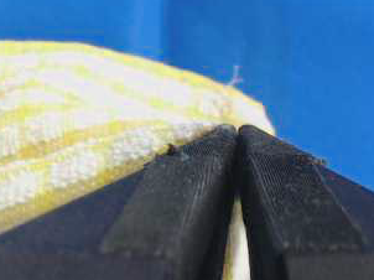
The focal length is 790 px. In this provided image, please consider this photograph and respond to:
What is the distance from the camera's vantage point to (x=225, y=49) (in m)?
0.276

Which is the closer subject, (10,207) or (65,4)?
(10,207)

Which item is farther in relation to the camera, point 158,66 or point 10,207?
point 158,66

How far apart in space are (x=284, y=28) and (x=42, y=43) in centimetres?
8.6

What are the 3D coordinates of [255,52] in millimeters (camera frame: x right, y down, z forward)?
(24, -31, 277)

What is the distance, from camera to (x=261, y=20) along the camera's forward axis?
0.927 feet

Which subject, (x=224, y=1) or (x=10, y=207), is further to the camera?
(x=224, y=1)

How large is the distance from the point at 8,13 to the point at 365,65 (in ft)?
0.415

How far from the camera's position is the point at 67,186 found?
0.497ft

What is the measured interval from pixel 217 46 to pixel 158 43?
2.1 cm

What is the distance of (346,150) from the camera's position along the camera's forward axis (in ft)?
0.882

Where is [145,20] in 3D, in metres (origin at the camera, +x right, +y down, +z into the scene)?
(-0.014, -0.041, 0.274)

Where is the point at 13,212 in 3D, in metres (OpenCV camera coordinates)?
(-0.028, 0.011, 0.127)

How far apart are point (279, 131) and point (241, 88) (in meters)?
0.020

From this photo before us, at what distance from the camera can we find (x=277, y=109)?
10.66 inches

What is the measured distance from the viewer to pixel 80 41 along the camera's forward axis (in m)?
0.266

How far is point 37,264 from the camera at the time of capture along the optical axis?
6.9cm

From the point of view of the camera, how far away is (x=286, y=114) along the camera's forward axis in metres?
0.270

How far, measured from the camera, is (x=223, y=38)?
10.92 inches

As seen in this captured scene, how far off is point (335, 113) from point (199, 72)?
5.0 cm

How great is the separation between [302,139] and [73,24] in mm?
87
